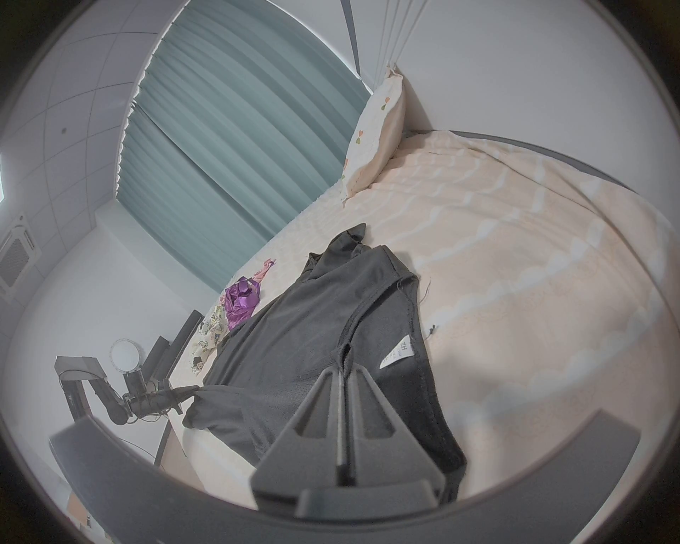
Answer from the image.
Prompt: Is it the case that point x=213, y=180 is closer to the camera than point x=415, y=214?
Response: no

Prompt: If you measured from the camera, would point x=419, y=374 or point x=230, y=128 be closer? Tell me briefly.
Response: The nearer one is point x=419, y=374.

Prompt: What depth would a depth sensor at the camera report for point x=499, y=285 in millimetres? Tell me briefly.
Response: Somewhere near 119 millimetres.

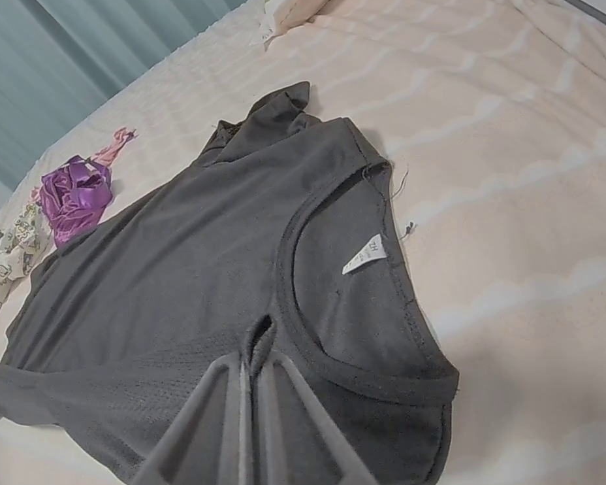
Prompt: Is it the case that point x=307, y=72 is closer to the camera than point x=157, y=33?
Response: yes

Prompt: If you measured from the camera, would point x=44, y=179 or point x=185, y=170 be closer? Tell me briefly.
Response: The nearer one is point x=185, y=170.

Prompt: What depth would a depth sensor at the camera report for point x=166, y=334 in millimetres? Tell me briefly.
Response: Somewhere near 273 millimetres.

